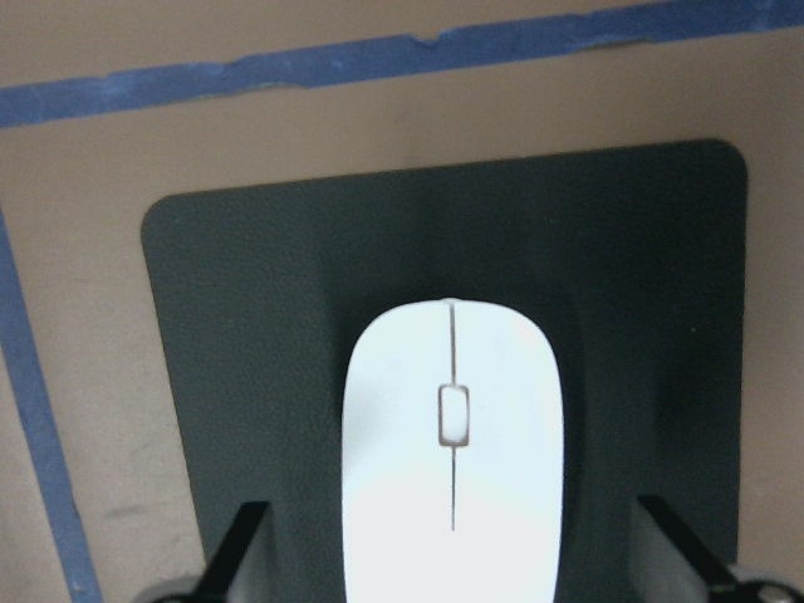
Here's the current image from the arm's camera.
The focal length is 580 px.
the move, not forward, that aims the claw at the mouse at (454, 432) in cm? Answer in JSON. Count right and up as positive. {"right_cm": 0.1, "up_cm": 2.5}
